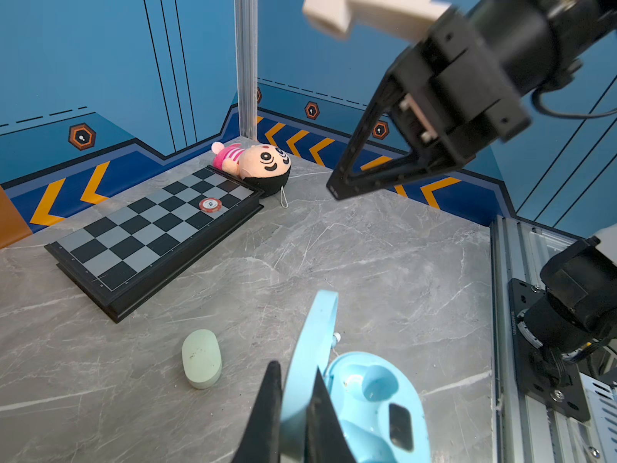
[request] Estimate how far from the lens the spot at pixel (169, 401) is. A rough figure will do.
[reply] I'd estimate 11 inches.
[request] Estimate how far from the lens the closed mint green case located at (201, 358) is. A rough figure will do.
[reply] I'd estimate 11 inches.
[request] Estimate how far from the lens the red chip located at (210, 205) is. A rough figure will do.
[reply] I'd estimate 18 inches.
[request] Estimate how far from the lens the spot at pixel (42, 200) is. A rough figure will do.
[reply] I'd estimate 17 inches.
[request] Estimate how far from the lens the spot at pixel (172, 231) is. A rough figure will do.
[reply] I'd estimate 16 inches.
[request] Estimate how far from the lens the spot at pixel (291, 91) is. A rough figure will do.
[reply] I'd estimate 29 inches.
